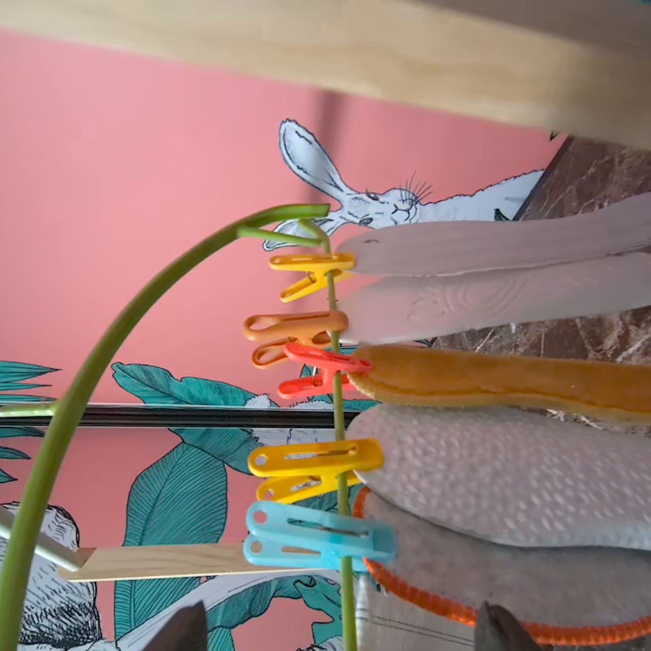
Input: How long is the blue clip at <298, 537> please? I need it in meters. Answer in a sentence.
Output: The object referred to as the blue clip at <298, 537> is roughly 0.054 metres long.
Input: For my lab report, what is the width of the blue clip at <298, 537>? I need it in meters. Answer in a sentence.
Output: The blue clip at <298, 537> is approximately 0.022 metres in width.
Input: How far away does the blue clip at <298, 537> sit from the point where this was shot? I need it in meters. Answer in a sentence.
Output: The blue clip at <298, 537> appears at a camera distance of 0.149 metres.
